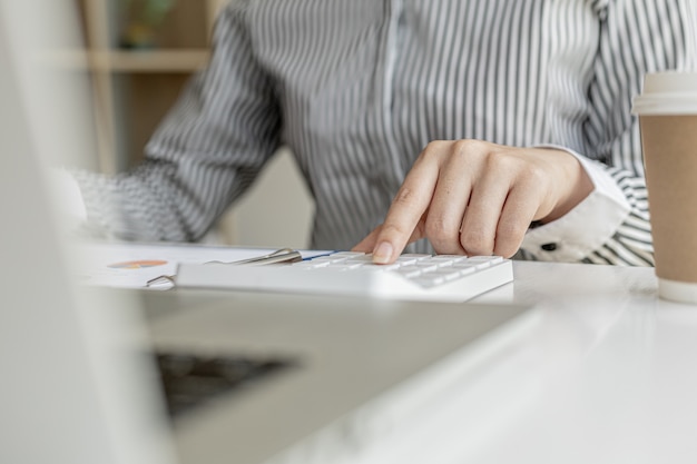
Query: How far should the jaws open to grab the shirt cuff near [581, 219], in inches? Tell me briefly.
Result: About 2.6 inches, judging by the image.
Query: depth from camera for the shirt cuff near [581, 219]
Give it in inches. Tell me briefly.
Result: Maybe 32.2 inches.
